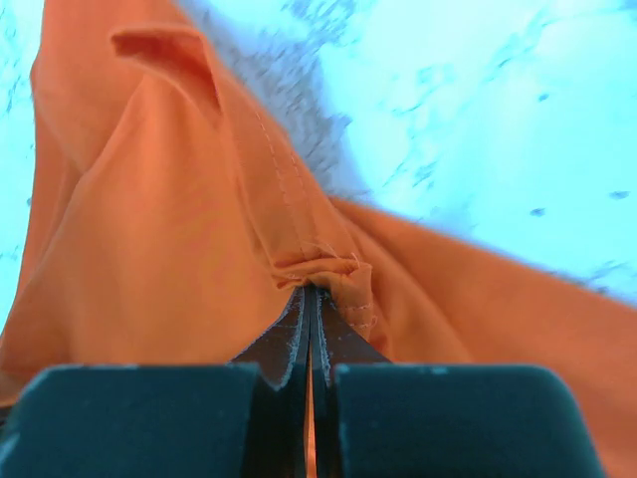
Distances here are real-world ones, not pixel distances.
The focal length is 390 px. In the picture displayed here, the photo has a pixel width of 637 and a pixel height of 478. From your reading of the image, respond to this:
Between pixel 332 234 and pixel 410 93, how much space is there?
0.057 m

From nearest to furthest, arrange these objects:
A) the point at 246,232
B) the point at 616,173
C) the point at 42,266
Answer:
the point at 616,173
the point at 246,232
the point at 42,266

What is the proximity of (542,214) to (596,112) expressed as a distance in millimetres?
35

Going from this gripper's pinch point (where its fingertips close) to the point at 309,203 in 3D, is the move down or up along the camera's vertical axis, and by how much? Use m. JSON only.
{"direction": "up", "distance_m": 0.034}

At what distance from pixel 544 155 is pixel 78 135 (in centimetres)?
18.8

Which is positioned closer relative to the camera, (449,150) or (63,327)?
(449,150)

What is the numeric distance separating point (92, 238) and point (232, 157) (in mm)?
83

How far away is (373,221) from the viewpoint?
5.64 inches

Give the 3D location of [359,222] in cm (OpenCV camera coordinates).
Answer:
(1.6, -0.6, 14.5)

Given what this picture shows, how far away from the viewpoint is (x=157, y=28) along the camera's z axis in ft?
0.488

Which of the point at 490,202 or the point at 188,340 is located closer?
the point at 490,202

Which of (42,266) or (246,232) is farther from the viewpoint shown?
(42,266)

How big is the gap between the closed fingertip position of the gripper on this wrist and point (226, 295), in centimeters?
3.8

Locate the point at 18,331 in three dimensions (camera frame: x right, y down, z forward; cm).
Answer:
(-14.8, 4.5, 19.1)

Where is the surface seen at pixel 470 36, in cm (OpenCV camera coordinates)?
(5.1, -6.7, 12.7)

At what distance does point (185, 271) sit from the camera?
165 mm

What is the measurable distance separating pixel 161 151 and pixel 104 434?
0.475ft

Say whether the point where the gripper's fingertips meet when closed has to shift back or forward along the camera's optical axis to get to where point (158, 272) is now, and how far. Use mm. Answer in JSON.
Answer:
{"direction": "forward", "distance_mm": 19}

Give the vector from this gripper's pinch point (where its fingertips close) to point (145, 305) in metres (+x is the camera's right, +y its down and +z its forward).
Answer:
(-0.074, 0.008, 0.023)

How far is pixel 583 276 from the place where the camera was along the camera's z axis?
12.8cm

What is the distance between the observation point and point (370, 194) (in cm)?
14.6

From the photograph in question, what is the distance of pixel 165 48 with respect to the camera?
152 mm

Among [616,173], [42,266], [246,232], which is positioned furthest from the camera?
[42,266]

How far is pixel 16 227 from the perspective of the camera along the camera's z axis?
8.24 inches

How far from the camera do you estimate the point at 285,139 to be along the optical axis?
0.458ft

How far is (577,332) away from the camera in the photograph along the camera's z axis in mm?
126

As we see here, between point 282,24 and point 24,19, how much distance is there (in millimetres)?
134
